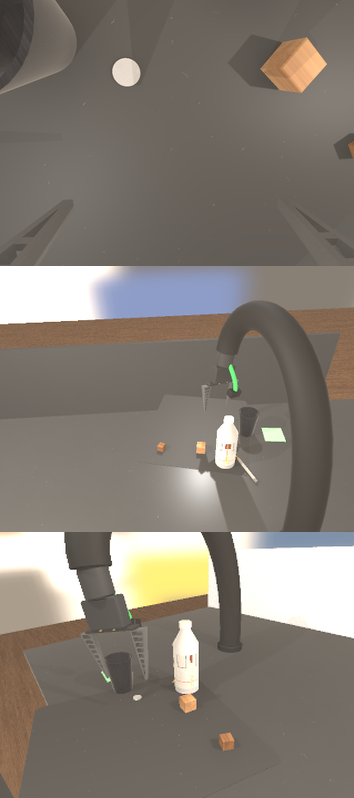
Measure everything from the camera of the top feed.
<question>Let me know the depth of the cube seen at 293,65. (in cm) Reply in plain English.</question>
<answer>It's 16.4 cm away.</answer>
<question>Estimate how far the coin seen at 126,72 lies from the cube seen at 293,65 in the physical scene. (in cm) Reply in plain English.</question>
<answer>Close to 13.3 cm.</answer>
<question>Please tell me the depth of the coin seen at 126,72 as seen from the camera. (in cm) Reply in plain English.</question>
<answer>The coin seen at 126,72 sits about 16.9 cm away.</answer>
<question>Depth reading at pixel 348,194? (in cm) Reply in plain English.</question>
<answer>Roughly 25.6 cm.</answer>
